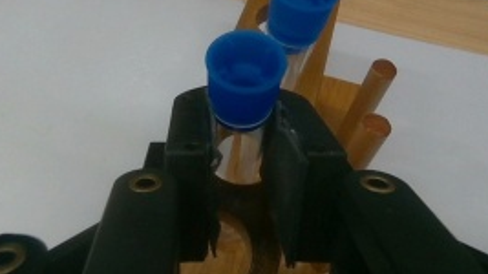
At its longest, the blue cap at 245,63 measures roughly 0.8 in.
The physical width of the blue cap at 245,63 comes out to 0.5 in.
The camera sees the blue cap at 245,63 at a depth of 3.2 in.
